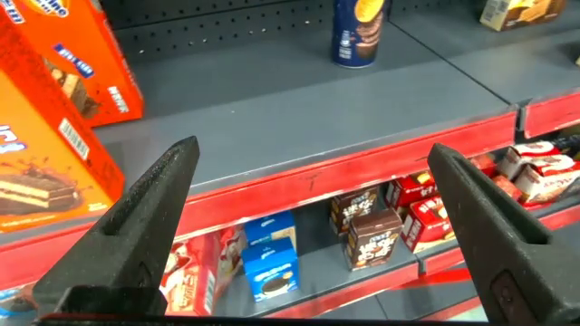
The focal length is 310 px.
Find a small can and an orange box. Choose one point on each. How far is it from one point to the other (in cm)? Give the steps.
Small can: pixel (351, 36), depth ≈ 39.6 cm
Orange box: pixel (63, 25), depth ≈ 26.8 cm
Gap in the image plane ≈ 28.3 cm
Depth gap = 39.6 − 26.8 = 12.8 cm
Straight-line distance = √(gap in the image plane² + depth gap²) = √(28.3² + 12.8²) = 31.1 cm
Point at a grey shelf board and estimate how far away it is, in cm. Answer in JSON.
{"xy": [518, 60], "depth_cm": 43.4}
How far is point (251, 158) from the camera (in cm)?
30.7
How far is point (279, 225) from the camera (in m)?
0.578
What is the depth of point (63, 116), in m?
0.215
